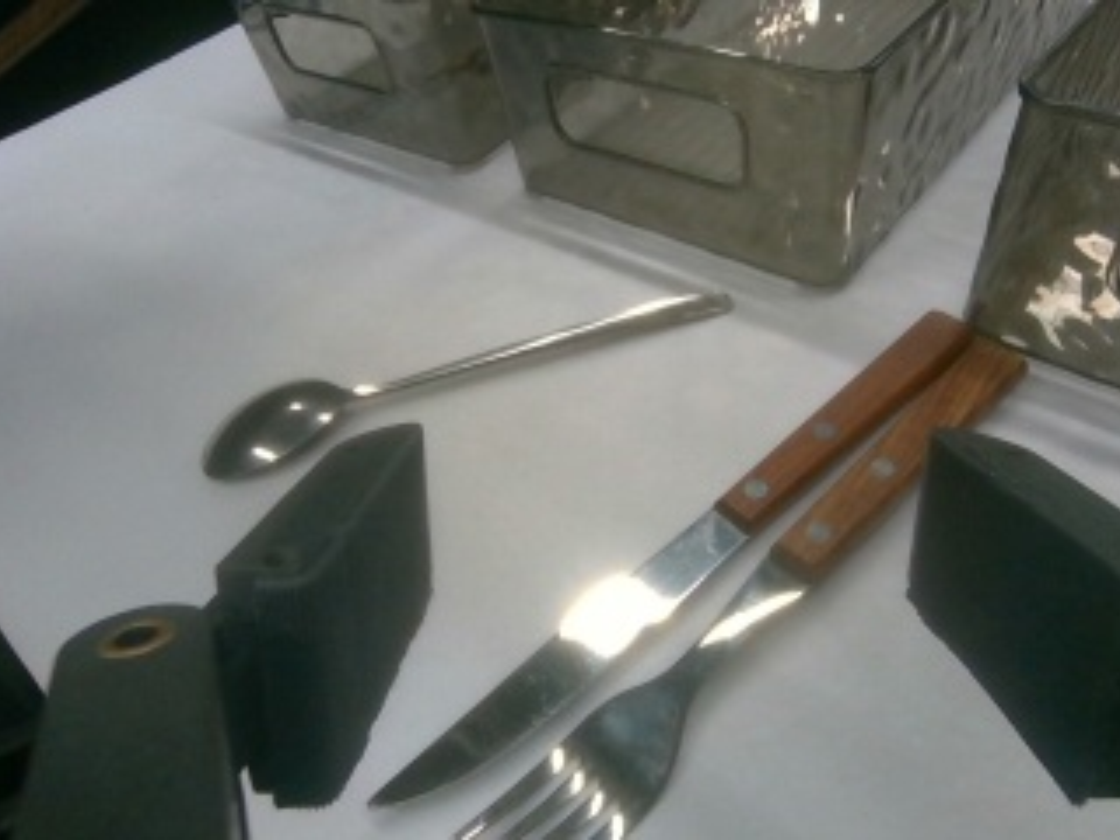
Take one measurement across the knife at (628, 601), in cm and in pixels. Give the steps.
Actual size ≈ 19.6 cm
Endpoints: (406, 799), (951, 316)
Size in pixels = √((951 − 406)² + (799 − 316)²) = 728 px
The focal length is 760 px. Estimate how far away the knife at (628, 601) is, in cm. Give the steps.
Distance from the camera = focal length × actual size / size in pixels = 760 × 19.6 / 728 = 20.5 cm
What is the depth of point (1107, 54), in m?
0.224
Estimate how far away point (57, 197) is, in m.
0.392
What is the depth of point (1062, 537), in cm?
7.2
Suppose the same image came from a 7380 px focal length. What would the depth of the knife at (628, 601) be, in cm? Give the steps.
Distance from the camera = focal length × actual size / size in pixels = 7380 × 19.6 / 728 = 198.7 cm
